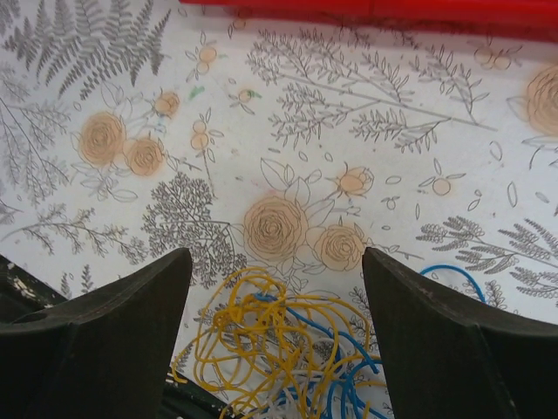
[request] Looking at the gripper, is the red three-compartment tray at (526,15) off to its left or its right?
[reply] Right
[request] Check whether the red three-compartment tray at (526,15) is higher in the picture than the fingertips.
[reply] Yes
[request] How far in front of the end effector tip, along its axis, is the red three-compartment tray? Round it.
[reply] 0.09 metres
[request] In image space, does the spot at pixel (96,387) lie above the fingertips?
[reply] No
